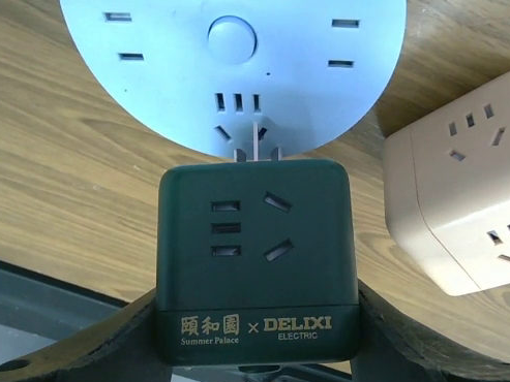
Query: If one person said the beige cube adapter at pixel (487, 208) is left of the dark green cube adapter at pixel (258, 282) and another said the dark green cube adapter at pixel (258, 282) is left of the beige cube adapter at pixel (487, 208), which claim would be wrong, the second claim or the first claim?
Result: the first claim
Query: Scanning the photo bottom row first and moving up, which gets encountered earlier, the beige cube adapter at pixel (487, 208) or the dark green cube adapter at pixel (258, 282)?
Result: the dark green cube adapter
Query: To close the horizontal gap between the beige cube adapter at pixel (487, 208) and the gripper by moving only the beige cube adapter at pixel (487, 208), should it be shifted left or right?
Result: left
